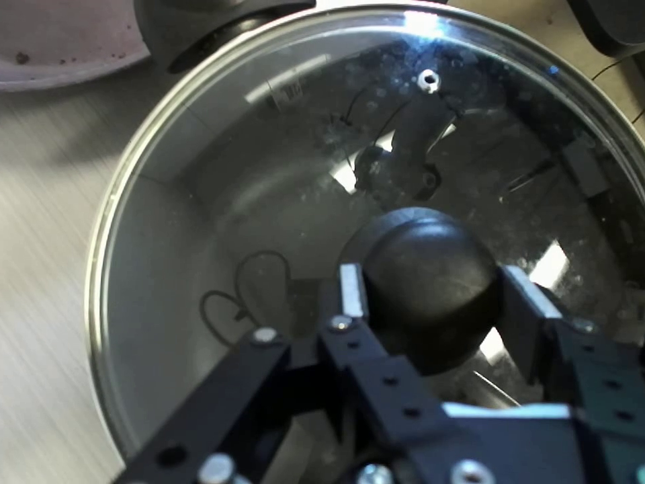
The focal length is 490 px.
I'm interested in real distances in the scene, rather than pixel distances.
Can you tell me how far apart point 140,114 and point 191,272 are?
153 millimetres

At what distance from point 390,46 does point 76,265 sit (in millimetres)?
220

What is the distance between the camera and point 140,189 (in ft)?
0.69

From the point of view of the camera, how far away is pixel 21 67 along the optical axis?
0.32m

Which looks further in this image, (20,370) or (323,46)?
(20,370)

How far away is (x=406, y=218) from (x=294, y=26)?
10.2 cm

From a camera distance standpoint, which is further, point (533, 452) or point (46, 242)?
point (46, 242)

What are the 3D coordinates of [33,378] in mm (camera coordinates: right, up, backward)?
(-164, -77, -285)

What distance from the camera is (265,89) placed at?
214mm

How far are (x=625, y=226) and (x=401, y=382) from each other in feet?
0.54

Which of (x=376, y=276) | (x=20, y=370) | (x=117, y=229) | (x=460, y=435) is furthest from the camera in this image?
(x=20, y=370)

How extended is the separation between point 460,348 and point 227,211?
0.382ft

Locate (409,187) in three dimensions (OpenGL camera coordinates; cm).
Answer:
(3.8, 2.4, -21.5)

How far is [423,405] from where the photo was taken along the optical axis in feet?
0.29

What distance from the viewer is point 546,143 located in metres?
0.21

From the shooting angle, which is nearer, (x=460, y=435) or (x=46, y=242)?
(x=460, y=435)

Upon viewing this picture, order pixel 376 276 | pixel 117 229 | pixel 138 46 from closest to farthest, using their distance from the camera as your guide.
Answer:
pixel 376 276 < pixel 117 229 < pixel 138 46

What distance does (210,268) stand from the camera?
0.710 ft

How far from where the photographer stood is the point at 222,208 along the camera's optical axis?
0.715 ft

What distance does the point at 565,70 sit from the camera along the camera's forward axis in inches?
8.21

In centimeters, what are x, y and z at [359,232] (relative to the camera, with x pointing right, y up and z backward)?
(1.3, 0.3, -17.5)

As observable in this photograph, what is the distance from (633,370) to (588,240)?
12.7 cm

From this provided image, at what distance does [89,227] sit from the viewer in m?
0.30
